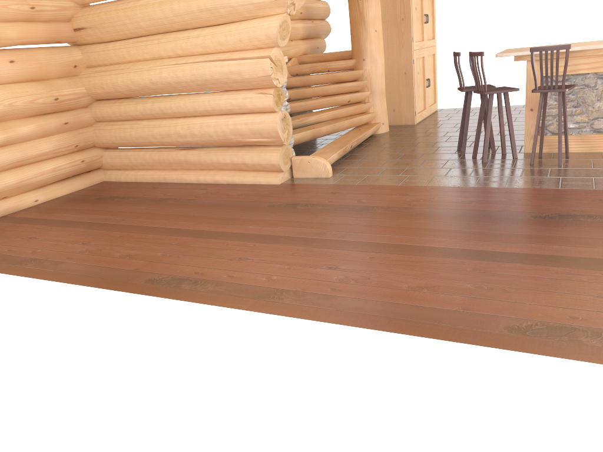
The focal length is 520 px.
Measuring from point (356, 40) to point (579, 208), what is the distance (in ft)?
17.8

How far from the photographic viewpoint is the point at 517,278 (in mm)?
3466

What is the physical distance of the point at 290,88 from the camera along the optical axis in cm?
907

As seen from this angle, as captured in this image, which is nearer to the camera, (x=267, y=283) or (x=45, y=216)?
(x=267, y=283)

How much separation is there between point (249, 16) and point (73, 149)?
3252mm

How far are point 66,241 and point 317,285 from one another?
9.78 ft

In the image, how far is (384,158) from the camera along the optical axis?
7346mm

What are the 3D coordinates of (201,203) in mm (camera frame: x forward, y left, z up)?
(6109, 1175, 265)

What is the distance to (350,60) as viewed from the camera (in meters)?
8.97

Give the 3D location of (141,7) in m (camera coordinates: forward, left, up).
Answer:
(6.68, 2.05, 2.79)

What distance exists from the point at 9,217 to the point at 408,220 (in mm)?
4892

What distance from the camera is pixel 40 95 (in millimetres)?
6832

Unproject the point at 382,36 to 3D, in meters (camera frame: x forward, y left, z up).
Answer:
(8.98, -1.39, 3.25)

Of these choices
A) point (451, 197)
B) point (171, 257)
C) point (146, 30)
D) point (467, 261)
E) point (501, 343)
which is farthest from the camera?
point (146, 30)

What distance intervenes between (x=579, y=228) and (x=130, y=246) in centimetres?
390

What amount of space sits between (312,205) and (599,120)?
3.71 metres

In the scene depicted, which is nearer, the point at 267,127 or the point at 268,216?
the point at 268,216

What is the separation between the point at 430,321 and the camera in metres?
3.07

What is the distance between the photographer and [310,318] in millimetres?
3248

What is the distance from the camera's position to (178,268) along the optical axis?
426 centimetres

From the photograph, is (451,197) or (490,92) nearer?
(451,197)

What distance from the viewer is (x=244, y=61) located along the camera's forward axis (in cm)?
620

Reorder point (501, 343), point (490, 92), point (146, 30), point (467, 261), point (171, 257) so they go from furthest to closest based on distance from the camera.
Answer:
point (146, 30), point (490, 92), point (171, 257), point (467, 261), point (501, 343)
